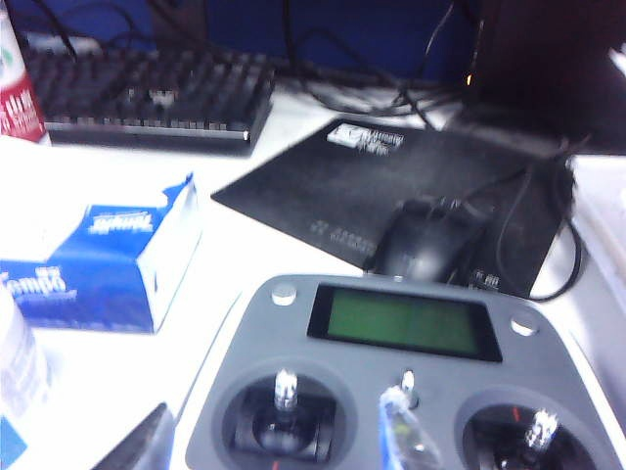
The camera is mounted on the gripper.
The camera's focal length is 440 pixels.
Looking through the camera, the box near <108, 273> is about 226mm away.
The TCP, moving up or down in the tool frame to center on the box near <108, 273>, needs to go 54mm down.
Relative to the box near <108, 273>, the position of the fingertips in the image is lower.
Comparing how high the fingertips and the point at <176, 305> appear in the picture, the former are lower.
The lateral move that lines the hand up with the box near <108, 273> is 100mm left.
